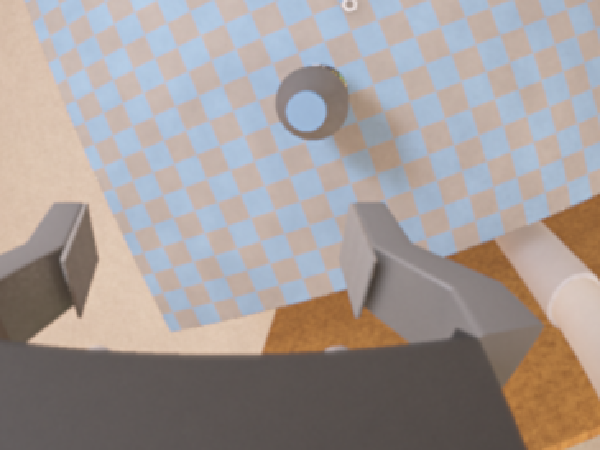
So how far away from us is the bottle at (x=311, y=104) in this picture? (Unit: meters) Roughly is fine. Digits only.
0.33
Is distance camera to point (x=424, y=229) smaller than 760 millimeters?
Yes.
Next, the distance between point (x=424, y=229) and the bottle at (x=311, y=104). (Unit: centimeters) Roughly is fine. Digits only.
30
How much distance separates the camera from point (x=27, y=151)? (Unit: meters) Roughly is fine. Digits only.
1.54
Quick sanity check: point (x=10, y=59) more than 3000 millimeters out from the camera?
No.
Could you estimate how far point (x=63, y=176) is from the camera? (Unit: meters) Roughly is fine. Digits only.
1.56
